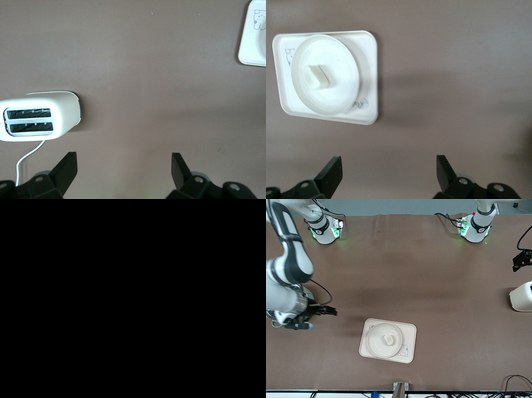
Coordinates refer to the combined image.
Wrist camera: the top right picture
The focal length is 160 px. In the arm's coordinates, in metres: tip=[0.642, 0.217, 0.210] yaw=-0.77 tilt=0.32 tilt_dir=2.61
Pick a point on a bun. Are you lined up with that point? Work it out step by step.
Bun: pixel (319, 76)
Spot straight below the gripper: (422, 109)
Offset right in the image ~ -0.260 m
Offset up in the image ~ 0.074 m
Image right, in the arm's axes = (cos(yaw), sin(yaw)) = (cos(-0.77), sin(-0.77)) = (0.718, -0.696)
Image up, in the arm's axes = (-sin(yaw), cos(yaw)) = (0.696, 0.718)
Move = offset right * image right + offset up * image up = -0.260 * (0.718, -0.696) + 0.074 * (0.696, 0.718) = (-0.135, 0.234) m
Goal = tip + move = (0.642, 0.217) + (-0.135, 0.234) = (0.507, 0.451) m
Length of the move = sqrt((-0.135)**2 + 0.234**2) = 0.270 m
Lined up (within 0.02 m)? 0.270 >= 0.02, so no
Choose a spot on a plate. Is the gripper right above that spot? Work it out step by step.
Plate: pixel (341, 95)
Spot straight below the gripper: (422, 109)
Offset right in the image ~ -0.203 m
Offset up in the image ~ 0.026 m
Image right, in the arm's axes = (cos(yaw), sin(yaw)) = (cos(-0.77), sin(-0.77)) = (0.718, -0.696)
Image up, in the arm's axes = (-sin(yaw), cos(yaw)) = (0.696, 0.718)
Move = offset right * image right + offset up * image up = -0.203 * (0.718, -0.696) + 0.026 * (0.696, 0.718) = (-0.128, 0.160) m
Goal = tip + move = (0.642, 0.217) + (-0.128, 0.160) = (0.514, 0.377) m
Length of the move = sqrt((-0.128)**2 + 0.160**2) = 0.205 m
Lined up (within 0.02 m)? 0.205 >= 0.02, so no
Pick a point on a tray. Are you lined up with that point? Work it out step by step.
Tray: pixel (370, 62)
Spot straight below the gripper: (422, 109)
Offset right in the image ~ -0.119 m
Offset up in the image ~ 0.105 m
Image right, in the arm's axes = (cos(yaw), sin(yaw)) = (cos(-0.77), sin(-0.77)) = (0.718, -0.696)
Image up, in the arm's axes = (-sin(yaw), cos(yaw)) = (0.696, 0.718)
Move = offset right * image right + offset up * image up = -0.119 * (0.718, -0.696) + 0.105 * (0.696, 0.718) = (-0.012, 0.158) m
Goal = tip + move = (0.642, 0.217) + (-0.012, 0.158) = (0.630, 0.375) m
Length of the move = sqrt((-0.012)**2 + 0.158**2) = 0.158 m
Lined up (within 0.02 m)? 0.158 >= 0.02, so no
